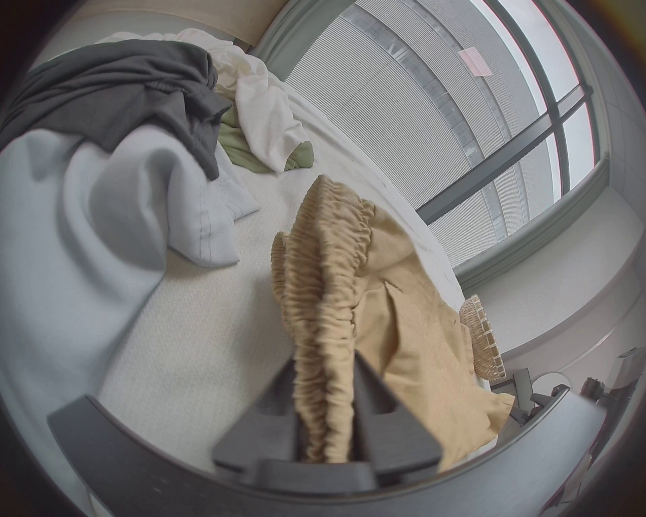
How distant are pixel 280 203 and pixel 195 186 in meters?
0.087

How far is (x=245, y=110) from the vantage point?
0.122 metres

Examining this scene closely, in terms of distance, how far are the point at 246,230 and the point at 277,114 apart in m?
0.142

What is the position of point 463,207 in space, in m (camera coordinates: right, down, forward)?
(1.104, -0.410, 1.101)

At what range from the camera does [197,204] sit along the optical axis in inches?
2.52

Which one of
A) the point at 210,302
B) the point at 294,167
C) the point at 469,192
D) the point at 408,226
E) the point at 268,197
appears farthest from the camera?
the point at 469,192

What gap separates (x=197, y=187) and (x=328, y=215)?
5.8 cm

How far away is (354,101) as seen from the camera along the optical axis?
0.804 m

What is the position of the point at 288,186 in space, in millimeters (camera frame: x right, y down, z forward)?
(-34, -74, 166)

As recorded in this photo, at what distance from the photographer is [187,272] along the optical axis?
0.071 m

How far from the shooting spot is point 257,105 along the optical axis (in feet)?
0.428

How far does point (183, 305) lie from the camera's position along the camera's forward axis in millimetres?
64

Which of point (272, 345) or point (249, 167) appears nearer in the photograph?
point (272, 345)

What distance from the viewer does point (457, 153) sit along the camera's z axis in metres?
0.935

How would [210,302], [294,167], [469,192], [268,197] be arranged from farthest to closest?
[469,192] → [294,167] → [268,197] → [210,302]

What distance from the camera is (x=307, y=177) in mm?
203

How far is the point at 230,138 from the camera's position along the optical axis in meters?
0.123

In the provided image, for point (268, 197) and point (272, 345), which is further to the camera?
point (268, 197)

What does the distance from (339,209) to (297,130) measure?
182 millimetres

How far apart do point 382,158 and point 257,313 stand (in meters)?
1.261

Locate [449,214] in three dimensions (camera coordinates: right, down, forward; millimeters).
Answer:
(1002, -353, 1171)

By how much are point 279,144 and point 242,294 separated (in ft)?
0.504

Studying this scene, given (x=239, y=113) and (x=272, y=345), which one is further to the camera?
(x=239, y=113)
